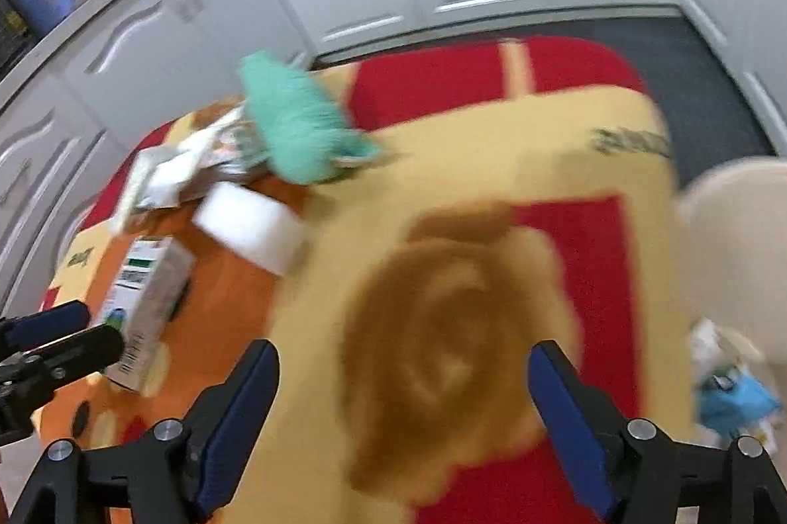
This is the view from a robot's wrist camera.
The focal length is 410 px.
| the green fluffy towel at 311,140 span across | 4.7 centimeters |
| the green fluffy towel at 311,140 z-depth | 21.7 centimeters |
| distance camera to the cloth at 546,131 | 21.0 centimeters |
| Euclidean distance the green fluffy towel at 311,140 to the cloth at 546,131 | 13.0 centimeters |
